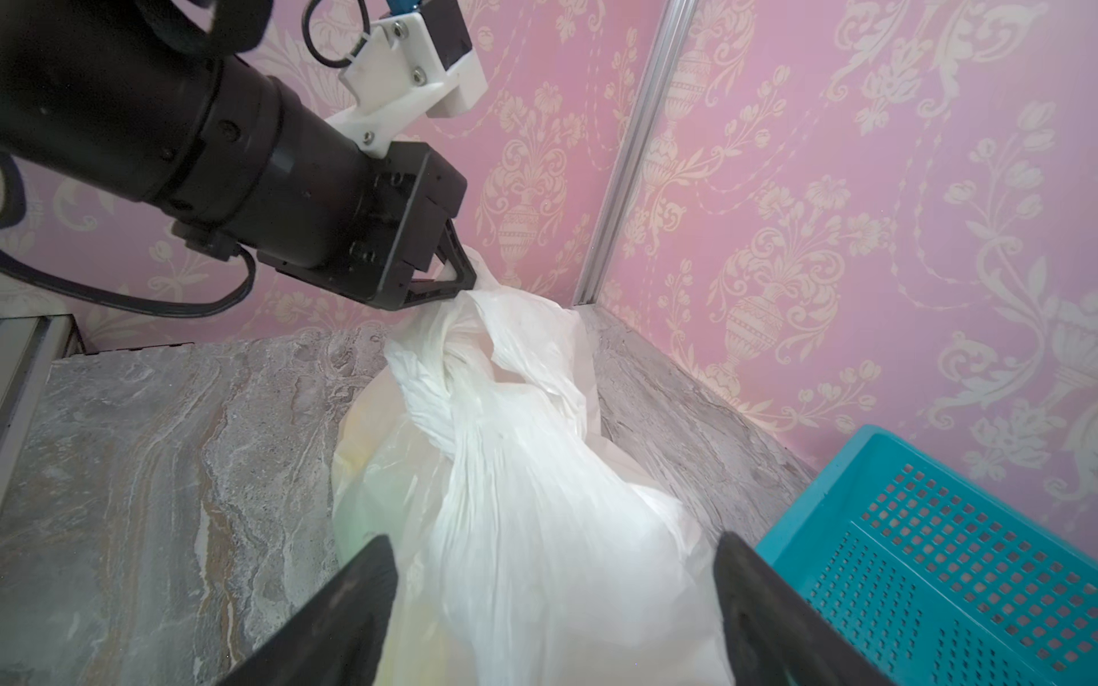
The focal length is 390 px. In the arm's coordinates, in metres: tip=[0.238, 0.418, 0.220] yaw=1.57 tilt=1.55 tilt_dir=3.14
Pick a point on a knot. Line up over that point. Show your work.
Knot: at (452, 362)
Spot straight below the gripper: below the image
Offset right in the image ~ -0.042 m
Offset up in the image ~ 0.102 m
Image right, in the arm's axes = (cos(yaw), sin(yaw)) = (cos(1.57), sin(1.57)) = (0.001, 1.000)
Image up, in the arm's axes = (-sin(yaw), cos(yaw)) = (-1.000, 0.001)
Move = offset right * image right + offset up * image up = -0.042 * (0.001, 1.000) + 0.102 * (-1.000, 0.001) = (-0.102, -0.042) m
Target = tip + move = (0.238, 0.418) + (-0.102, -0.042) = (0.136, 0.376) m
Length of the move = sqrt((-0.102)**2 + (-0.042)**2) = 0.110 m
Lined up to begin with (within 0.02 m)? 0.110 >= 0.02, so no
